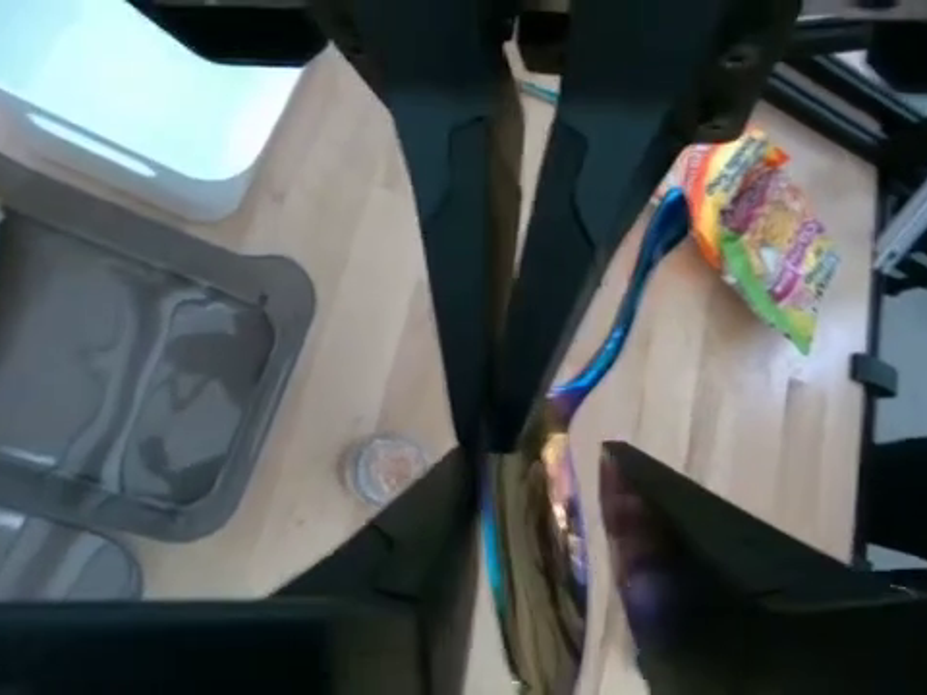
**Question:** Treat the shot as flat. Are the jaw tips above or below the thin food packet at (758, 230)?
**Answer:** Below.

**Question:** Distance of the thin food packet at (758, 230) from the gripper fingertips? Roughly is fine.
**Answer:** 17 in.

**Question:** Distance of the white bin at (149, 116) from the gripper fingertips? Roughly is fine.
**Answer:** 14 in.

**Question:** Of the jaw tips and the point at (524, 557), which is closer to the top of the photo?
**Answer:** The jaw tips.

